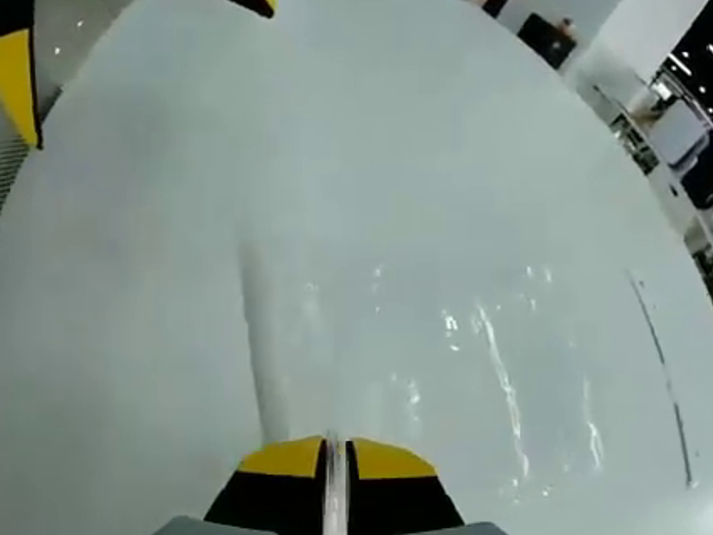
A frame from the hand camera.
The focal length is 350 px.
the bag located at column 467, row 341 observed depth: 19.5 centimeters
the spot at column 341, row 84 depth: 29.6 centimeters
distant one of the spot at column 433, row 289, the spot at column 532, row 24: the spot at column 532, row 24
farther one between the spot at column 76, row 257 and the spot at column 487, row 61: the spot at column 487, row 61
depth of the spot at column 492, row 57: 60.4 centimeters
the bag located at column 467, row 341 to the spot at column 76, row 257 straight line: 21.6 centimeters
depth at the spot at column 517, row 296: 23.3 centimeters
